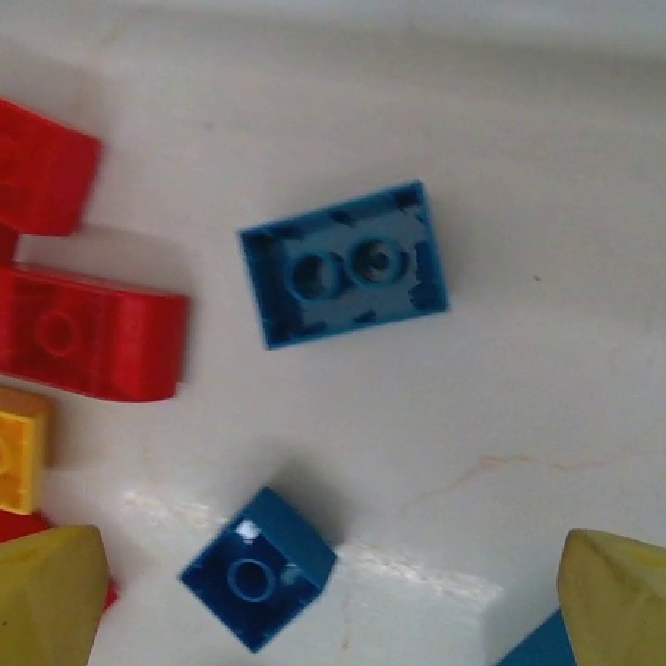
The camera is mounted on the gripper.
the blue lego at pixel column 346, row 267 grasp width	3.1 centimeters
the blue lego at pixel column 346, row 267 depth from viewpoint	14.3 centimeters
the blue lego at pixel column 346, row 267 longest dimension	4.6 centimeters
